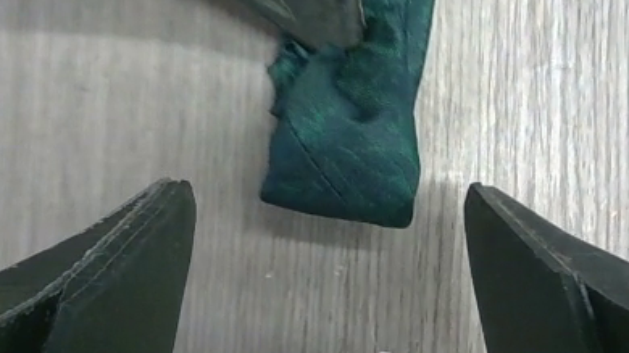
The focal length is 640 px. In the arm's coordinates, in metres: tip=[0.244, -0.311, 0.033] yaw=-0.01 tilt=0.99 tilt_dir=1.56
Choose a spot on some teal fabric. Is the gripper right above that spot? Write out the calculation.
Teal fabric: at (344, 144)
Where the gripper would land: (329, 200)
Error right in the image: about 0.003 m
Error up in the image: about 0.013 m
Image right, in the arm's axes = (cos(yaw), sin(yaw)) = (cos(-0.01), sin(-0.01)) = (1.000, -0.010)
Image up, in the arm's axes = (-sin(yaw), cos(yaw)) = (0.010, 1.000)
Move = error right * image right + error up * image up = 0.003 * (1.000, -0.010) + 0.013 * (0.010, 1.000) = (0.003, 0.013) m
New position = tip + move = (0.244, -0.311) + (0.003, 0.013) = (0.247, -0.298) m
Length of the move = sqrt(0.003^2 + 0.013^2) = 0.013 m
Lined up (within 0.02 m)? 0.013 < 0.02, so yes
